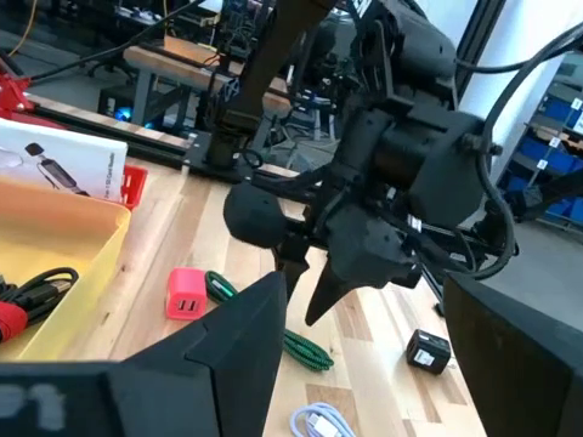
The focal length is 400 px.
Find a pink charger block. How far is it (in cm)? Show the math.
Position in the image: (187, 296)
Edges: (168, 294), (205, 294)
Span in the image = 205 - 168 = 37 px
Real span ≈ 3.3 cm
Distance = focal length * real span / span in the image = 400 * 3.3 / 37 = 35.7 cm
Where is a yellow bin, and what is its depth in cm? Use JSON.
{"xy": [22, 228], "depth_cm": 38.6}
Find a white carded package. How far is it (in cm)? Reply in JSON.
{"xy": [68, 162], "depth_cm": 40.9}
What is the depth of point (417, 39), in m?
0.29
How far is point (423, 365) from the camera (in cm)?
42.9
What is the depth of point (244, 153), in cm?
75.4
